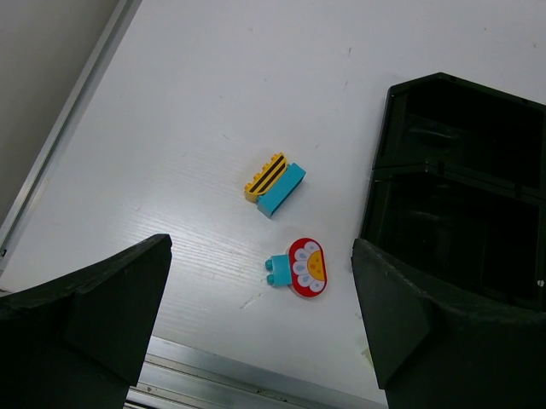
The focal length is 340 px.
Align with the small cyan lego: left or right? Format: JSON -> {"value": "right"}
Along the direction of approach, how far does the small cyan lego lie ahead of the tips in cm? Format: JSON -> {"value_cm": 9.4}
